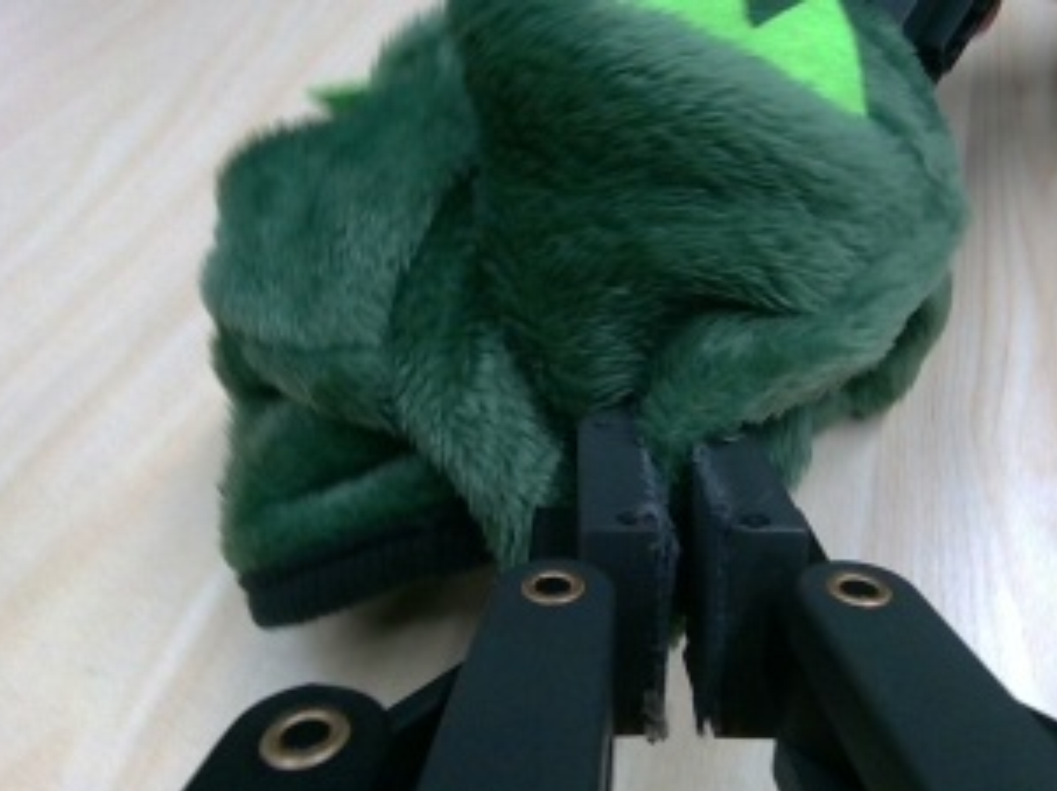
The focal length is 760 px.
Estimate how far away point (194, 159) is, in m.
0.25
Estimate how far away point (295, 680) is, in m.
0.14
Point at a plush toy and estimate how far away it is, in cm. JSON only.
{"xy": [614, 208], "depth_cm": 9.5}
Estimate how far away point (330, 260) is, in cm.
10.8
